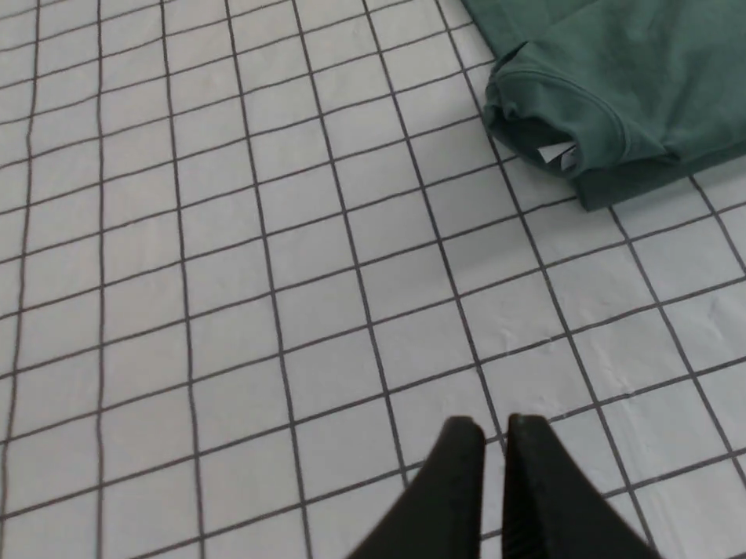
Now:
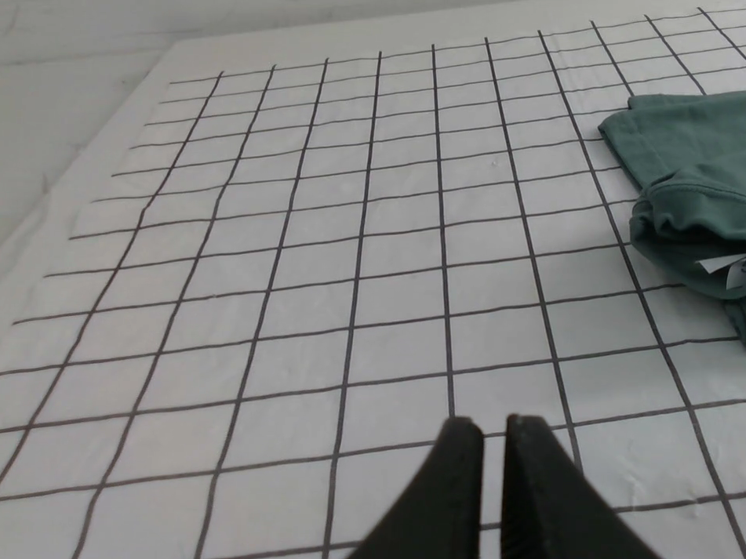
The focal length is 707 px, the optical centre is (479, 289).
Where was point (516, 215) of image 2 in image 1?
[386, 93]
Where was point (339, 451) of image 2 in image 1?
[283, 349]
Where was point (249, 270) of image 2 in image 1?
[154, 190]
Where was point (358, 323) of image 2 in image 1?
[268, 230]
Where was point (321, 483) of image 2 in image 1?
[275, 377]
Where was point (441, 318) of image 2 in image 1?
[339, 215]
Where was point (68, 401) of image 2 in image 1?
[39, 344]
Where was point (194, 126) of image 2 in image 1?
[38, 19]
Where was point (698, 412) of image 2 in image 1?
[549, 270]
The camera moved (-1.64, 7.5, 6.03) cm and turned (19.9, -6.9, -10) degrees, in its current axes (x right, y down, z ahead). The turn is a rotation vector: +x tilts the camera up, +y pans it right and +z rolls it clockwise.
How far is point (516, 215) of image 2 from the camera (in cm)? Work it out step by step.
Same point in image 1: (386, 93)
Lens distortion: small
With the camera's turn undone = (386, 93) rotated by (-19.9, 6.9, 10) degrees = (487, 338)
Shift in y = 338 - 215 = 123 px
Pixels from centre = 338 - 289 = 49 px
Depth = (focal length · move down - pixels from centre · move ahead) / shift = (707 · 7.5 - 49 · 6.03) / 123 = (5302.5 - 295.47) / 123 = 5007.03 / 123 = 40.7 cm
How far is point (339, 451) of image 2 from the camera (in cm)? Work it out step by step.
Same point in image 1: (283, 349)
Lens distortion: small
With the camera's turn undone = (283, 349) rotated by (-19.9, 6.9, 10) degrees = (330, 577)
Shift in y = 577 - 451 = 126 px
Pixels from centre = 577 - 289 = 288 px
Depth = (focal length · move down - pixels from centre · move ahead) / shift = (707 · 7.5 - 288 · 6.03) / 126 = (5302.5 - 1736.64) / 126 = 3565.86 / 126 = 28.3 cm
